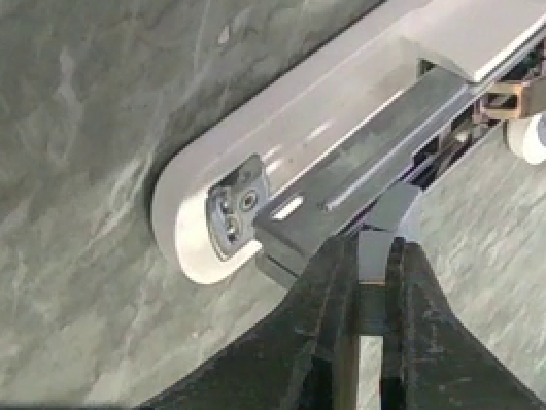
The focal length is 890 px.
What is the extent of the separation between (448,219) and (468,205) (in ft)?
0.041

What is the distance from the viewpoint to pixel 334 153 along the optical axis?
0.540 feet

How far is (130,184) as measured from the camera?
0.516 feet

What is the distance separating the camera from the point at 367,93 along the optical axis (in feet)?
0.567

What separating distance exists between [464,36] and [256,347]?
0.329ft

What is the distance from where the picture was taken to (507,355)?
1.284 feet

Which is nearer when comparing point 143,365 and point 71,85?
point 71,85

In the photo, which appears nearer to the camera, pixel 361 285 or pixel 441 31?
pixel 361 285

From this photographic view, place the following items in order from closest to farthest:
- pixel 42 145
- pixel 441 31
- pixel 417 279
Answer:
1. pixel 417 279
2. pixel 42 145
3. pixel 441 31

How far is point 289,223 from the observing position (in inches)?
6.04

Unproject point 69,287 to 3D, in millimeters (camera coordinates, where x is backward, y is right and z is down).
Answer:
(-159, -34, 14)

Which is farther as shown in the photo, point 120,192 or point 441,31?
point 441,31

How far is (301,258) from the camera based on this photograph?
15.0cm

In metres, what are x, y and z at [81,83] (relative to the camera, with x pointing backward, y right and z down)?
(-0.138, -0.028, -0.018)

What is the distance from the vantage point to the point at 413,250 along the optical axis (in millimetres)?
134

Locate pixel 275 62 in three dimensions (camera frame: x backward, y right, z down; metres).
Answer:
(-0.169, 0.001, -0.027)

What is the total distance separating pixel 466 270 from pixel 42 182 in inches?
7.46

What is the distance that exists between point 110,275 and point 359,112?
54 mm

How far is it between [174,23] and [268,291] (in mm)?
82

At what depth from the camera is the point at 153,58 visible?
146mm

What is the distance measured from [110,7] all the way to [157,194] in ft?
0.120

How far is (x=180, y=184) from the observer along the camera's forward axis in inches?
6.17

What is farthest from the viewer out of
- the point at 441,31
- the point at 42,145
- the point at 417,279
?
the point at 441,31
